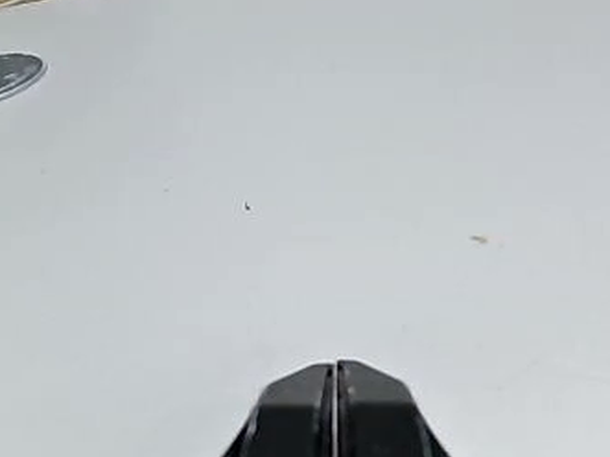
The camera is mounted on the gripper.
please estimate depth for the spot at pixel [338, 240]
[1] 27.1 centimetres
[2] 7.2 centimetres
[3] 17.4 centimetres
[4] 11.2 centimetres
3

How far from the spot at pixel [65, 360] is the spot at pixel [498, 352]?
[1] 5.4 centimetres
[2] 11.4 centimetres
2

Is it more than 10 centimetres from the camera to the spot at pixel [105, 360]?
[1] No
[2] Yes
2

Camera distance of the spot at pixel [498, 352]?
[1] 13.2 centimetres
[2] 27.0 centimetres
1

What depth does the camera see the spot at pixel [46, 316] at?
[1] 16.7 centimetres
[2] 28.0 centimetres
1

